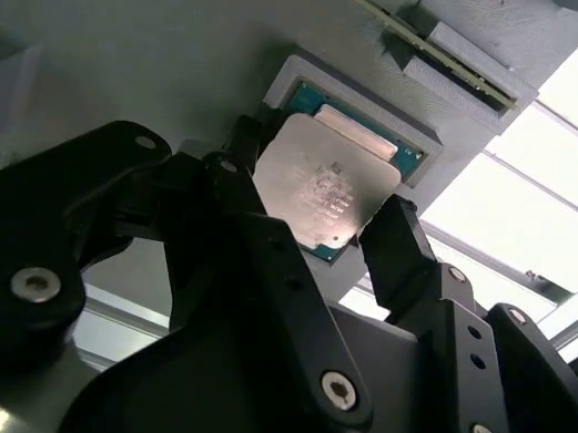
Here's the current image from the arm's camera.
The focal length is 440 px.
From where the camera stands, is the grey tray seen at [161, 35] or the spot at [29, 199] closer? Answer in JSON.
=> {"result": "spot at [29, 199]"}
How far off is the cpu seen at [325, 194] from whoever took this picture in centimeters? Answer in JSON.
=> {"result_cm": 14.6}
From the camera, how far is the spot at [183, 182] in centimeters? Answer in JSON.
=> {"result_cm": 10.7}
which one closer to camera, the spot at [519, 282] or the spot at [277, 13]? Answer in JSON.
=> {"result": "spot at [277, 13]"}
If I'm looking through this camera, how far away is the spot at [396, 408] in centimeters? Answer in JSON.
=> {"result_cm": 7.3}
